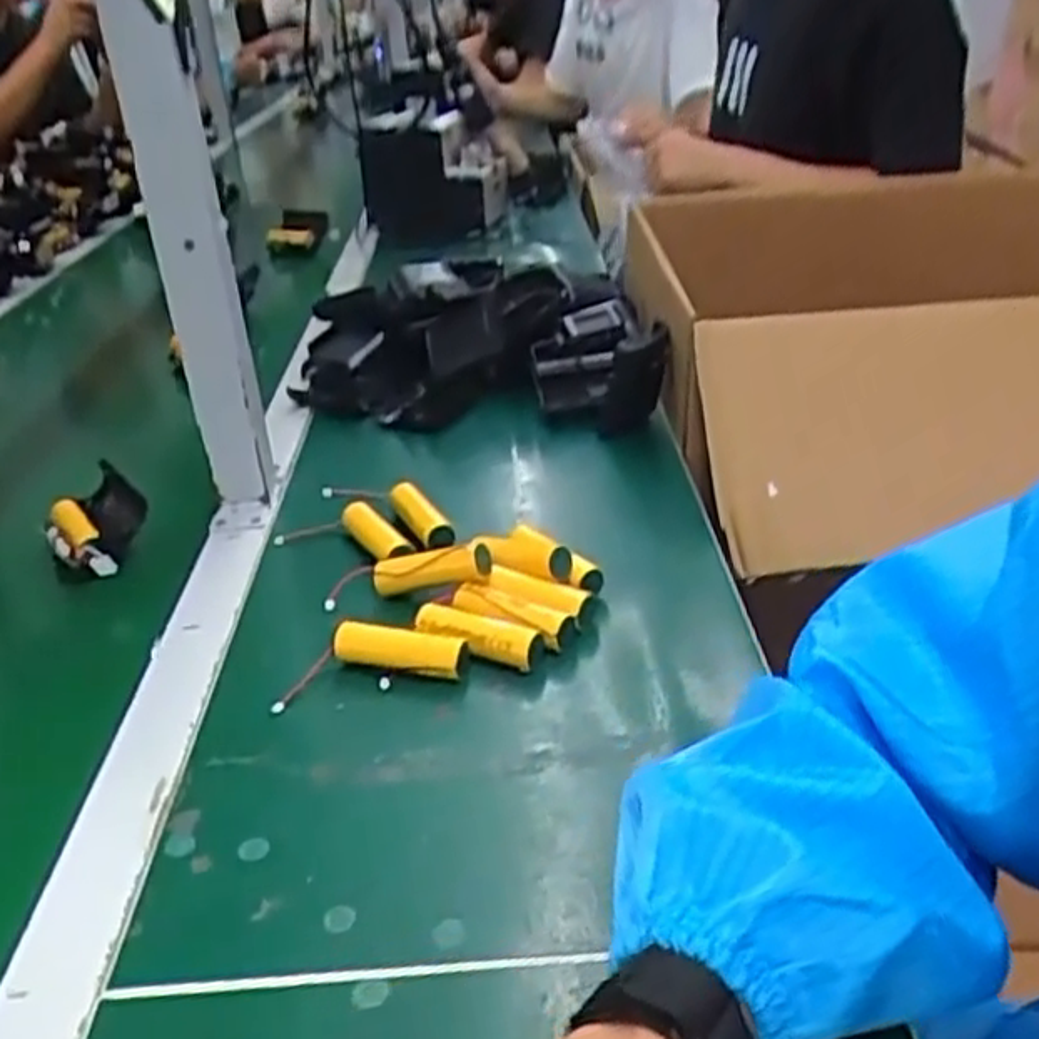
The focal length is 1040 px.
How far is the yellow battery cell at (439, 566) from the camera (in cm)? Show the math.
Opposite edges: (373, 580), (491, 558)
Real span ~ 7.1 cm
Span in the image = sqrt((491 - 373)**2 + (580 - 558)**2) = 120 px
Distance from the camera = focal length * real span / span in the image = 1040 * 7.1 / 120 = 61.5 cm
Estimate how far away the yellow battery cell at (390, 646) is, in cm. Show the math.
Opposite edges: (332, 639), (462, 659)
Real span ~ 7.1 cm
Span in the image = sqrt((462 - 332)**2 + (659 - 639)**2) = 132 px
Distance from the camera = focal length * real span / span in the image = 1040 * 7.1 / 132 = 55.9 cm
